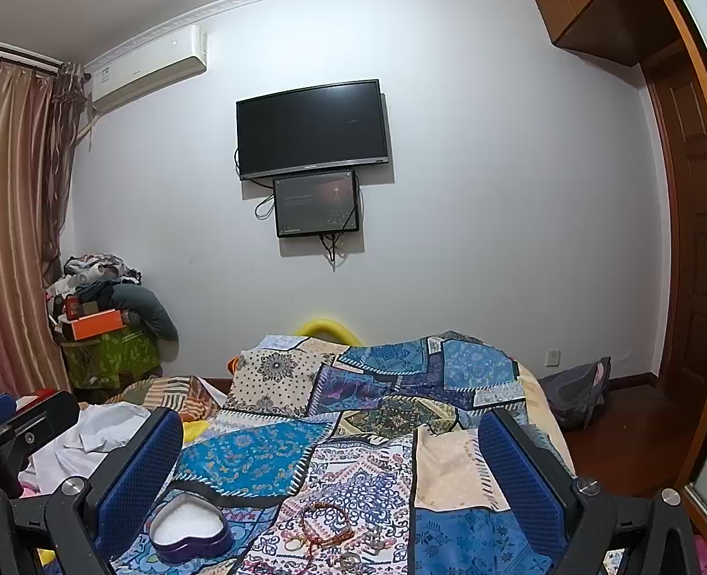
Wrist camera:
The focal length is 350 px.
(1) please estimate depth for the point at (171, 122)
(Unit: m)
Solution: 1.677m
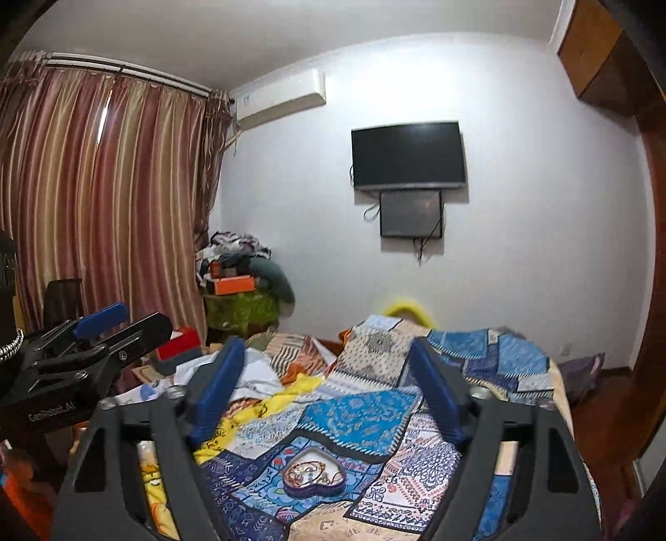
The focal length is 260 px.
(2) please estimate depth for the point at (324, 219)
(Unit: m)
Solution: 1.842m
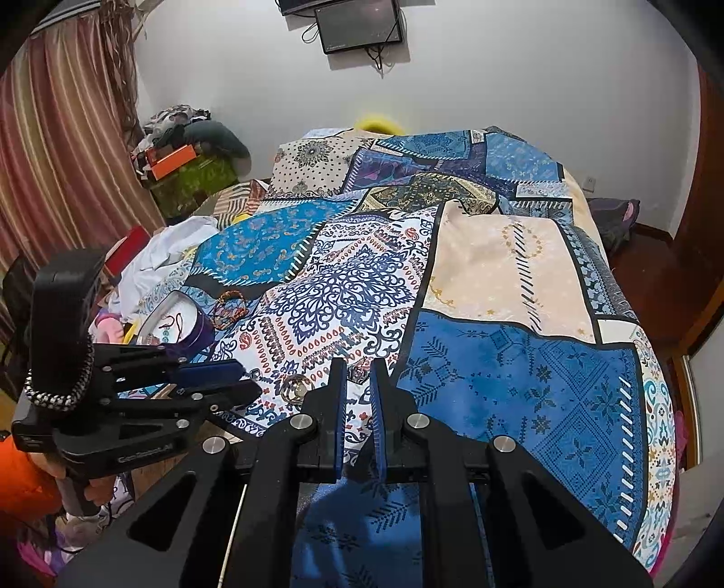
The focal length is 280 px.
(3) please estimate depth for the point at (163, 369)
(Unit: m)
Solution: 0.168m
